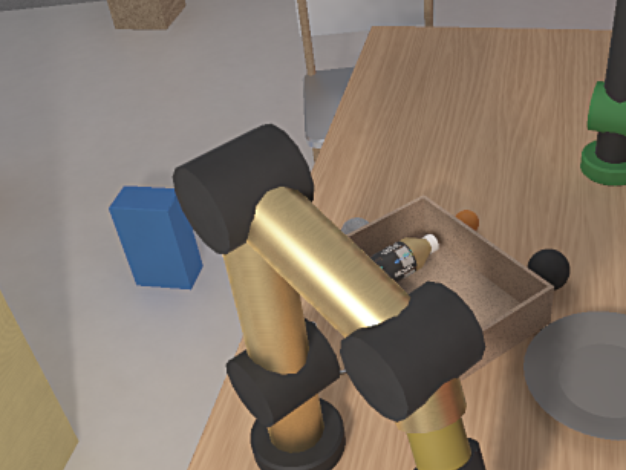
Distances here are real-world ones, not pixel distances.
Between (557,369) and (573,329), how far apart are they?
7.6 centimetres

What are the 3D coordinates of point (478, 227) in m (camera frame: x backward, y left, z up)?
(-1.371, -0.281, 0.013)

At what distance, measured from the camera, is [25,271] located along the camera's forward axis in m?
2.77

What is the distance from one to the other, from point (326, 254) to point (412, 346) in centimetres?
11.9

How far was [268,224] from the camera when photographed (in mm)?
776

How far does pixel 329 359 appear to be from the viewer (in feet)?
3.19

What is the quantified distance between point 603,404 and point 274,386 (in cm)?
46.0

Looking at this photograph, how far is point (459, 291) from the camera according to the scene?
127.7 centimetres

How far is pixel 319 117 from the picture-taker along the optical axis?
95.45 inches

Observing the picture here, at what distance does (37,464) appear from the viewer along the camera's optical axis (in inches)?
78.82

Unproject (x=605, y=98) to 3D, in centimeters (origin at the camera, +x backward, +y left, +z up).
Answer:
(-137.5, -50.1, 23.4)

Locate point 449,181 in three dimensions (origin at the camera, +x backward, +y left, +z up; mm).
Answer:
(-1513, -254, 100)

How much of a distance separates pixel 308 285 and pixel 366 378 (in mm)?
104

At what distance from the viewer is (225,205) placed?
2.499ft

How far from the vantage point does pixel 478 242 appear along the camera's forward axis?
1.27m

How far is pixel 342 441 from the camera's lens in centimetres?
105.3

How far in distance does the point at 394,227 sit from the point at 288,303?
1.642ft
